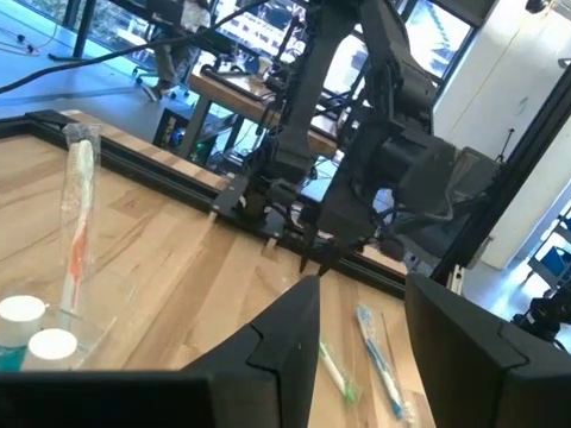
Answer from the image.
Ranking the objects by how close they appear to the image's bottom edge, closest first, does the toothbrush at pixel 85,152 rank above the white cap at pixel 16,325?
=> no
Suppose the toothbrush at pixel 85,152 and a cup placed at the exact middle of the image trade positions. Which way does the cup travel, right or left?
=> left
Moving sideways at a steady speed, the toothbrush at pixel 85,152 would exit the picture quickest by heading which way, right or left?
=> left
